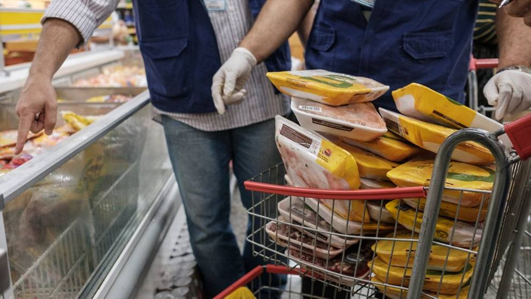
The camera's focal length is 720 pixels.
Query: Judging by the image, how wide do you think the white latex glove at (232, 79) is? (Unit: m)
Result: Around 0.09 m
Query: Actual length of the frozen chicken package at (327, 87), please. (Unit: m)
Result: Around 0.24 m
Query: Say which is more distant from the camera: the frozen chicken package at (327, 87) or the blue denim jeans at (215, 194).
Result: The blue denim jeans
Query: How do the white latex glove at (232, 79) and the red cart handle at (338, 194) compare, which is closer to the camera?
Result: The red cart handle
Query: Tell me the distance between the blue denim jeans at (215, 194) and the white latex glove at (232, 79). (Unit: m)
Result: Around 0.51 m
